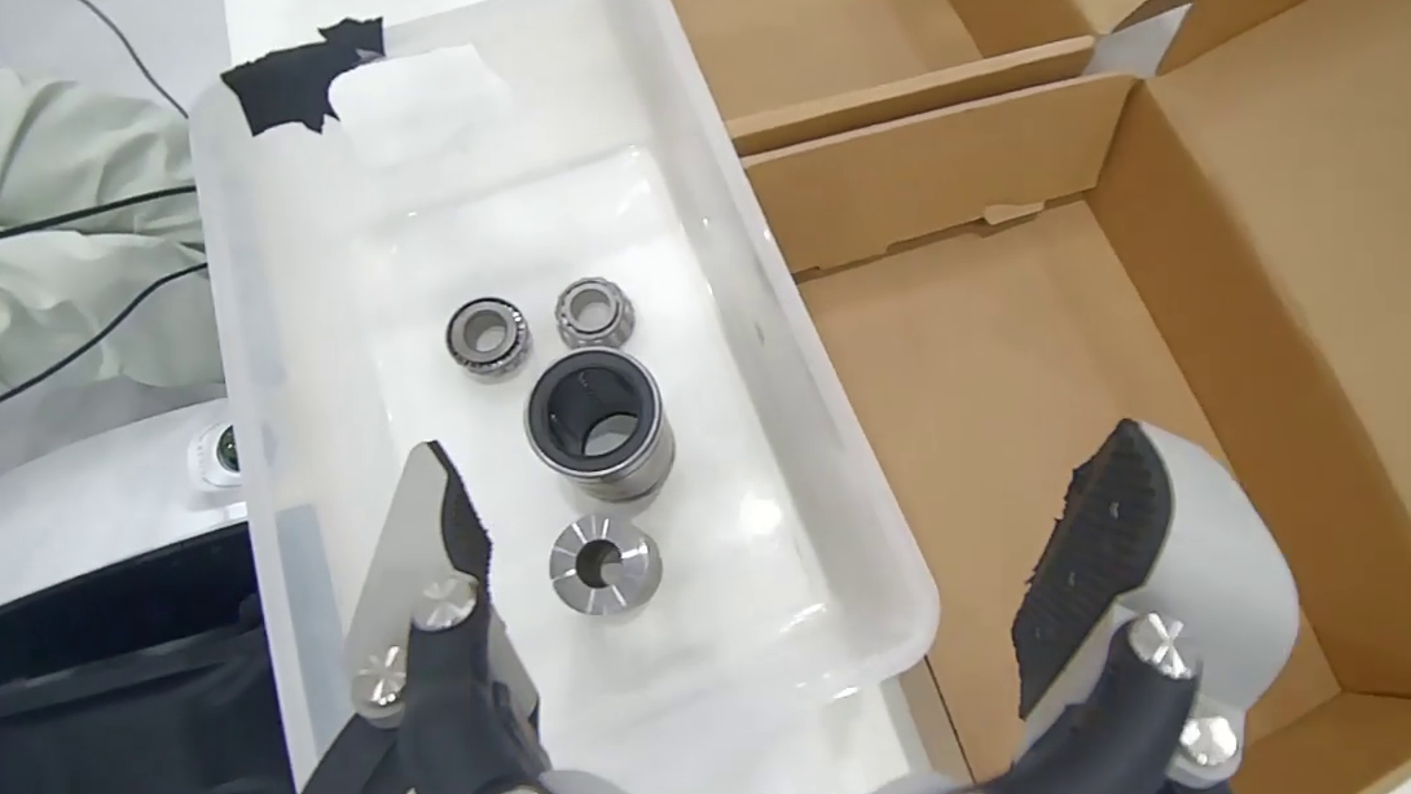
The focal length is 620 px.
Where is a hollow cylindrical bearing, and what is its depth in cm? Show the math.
Pixel: (487, 337)
Opposite edges: (447, 338), (530, 338)
Span in the image = 530 − 447 = 83 px
Real span ≈ 3.8 cm
Distance = focal length × real span / span in the image = 620 × 3.8 / 83 = 28.4 cm
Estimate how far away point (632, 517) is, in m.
0.291
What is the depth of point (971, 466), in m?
0.301
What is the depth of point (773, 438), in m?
0.302
